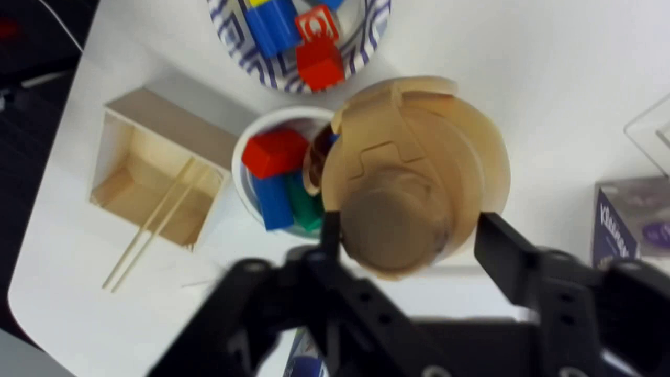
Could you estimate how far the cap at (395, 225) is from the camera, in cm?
I'd estimate 14.5 centimetres.
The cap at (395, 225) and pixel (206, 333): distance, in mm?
~79 millimetres
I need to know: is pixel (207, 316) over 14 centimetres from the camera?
no
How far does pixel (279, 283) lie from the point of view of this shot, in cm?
About 11.6 centimetres from the camera.
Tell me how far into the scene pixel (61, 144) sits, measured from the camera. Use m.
Its depth is about 0.462 metres.
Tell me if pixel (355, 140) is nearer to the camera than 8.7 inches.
yes
